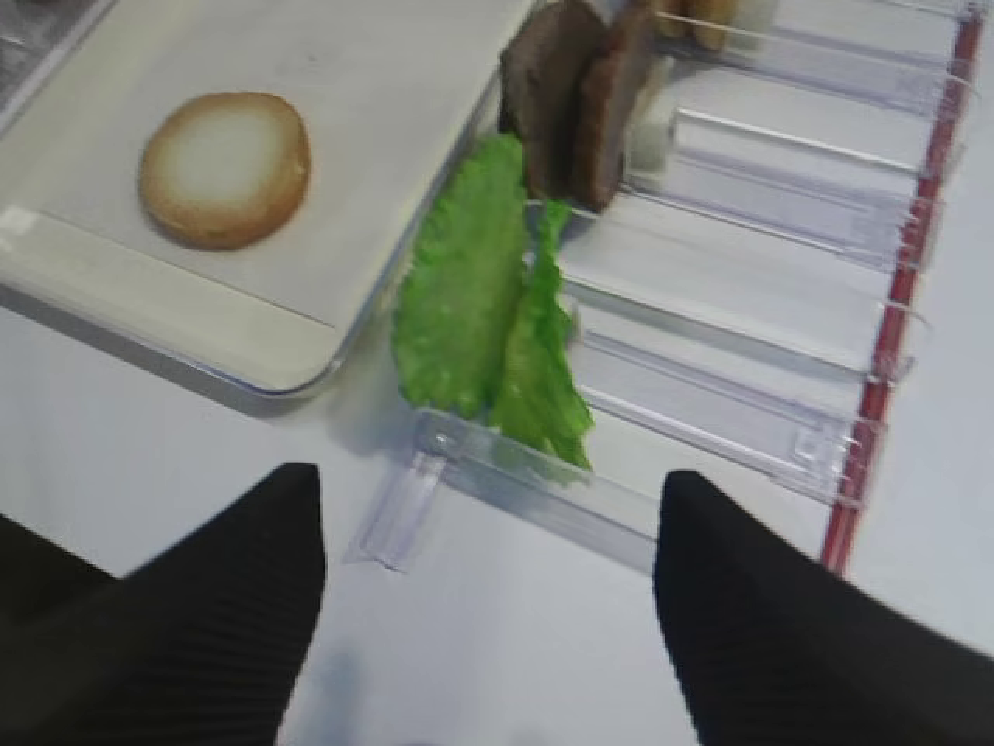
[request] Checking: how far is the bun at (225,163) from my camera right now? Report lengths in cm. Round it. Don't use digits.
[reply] forty-one centimetres
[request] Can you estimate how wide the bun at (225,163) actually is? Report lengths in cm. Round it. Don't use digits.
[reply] nine centimetres
